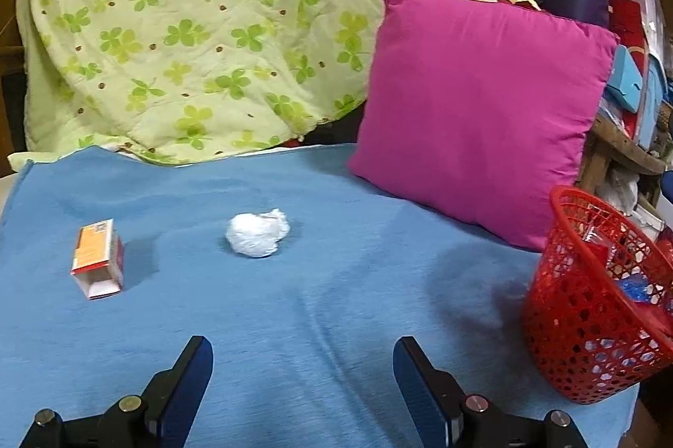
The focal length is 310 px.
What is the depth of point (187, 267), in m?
0.349
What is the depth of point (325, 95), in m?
0.779
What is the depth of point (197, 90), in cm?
75.0
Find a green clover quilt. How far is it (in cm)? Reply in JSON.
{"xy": [218, 27], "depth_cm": 70.9}
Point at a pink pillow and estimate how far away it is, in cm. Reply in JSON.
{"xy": [478, 124], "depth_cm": 33.2}
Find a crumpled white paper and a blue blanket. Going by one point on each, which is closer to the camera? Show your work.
Crumpled white paper: pixel (258, 233), depth: about 33.7 cm
Blue blanket: pixel (301, 317), depth: about 28.8 cm
Comparison: 28.8 < 33.7
Answer: blue blanket
